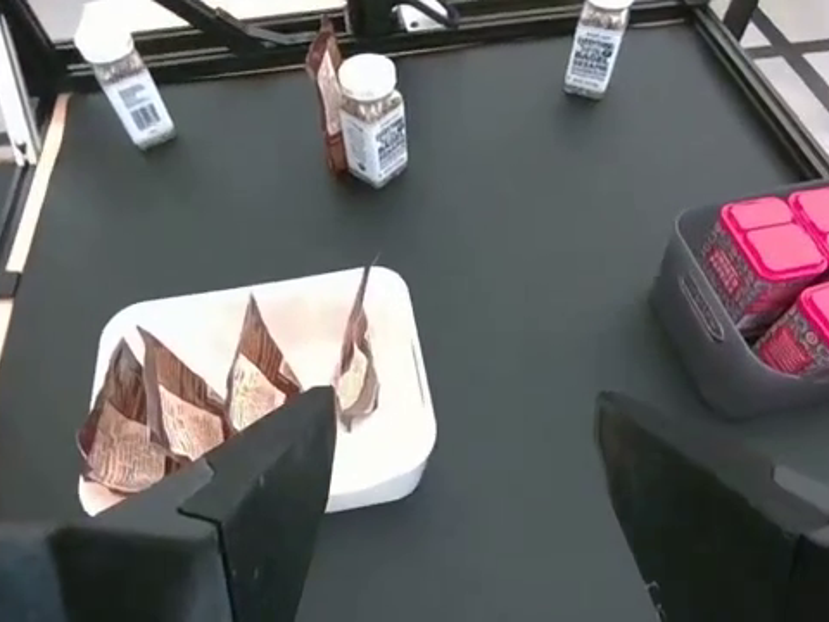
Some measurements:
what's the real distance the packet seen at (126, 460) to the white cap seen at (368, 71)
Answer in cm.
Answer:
It comes to 33.0 centimetres.
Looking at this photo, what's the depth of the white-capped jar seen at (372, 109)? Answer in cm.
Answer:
About 44.8 centimetres from the camera.
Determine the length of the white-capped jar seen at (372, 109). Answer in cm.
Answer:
Estimated 11.0 centimetres.
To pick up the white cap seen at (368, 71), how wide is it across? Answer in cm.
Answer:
Something like 4.5 centimetres.
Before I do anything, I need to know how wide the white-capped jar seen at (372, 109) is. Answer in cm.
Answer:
Roughly 5.4 centimetres.
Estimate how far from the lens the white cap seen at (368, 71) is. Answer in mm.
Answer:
Looks like 443 millimetres.
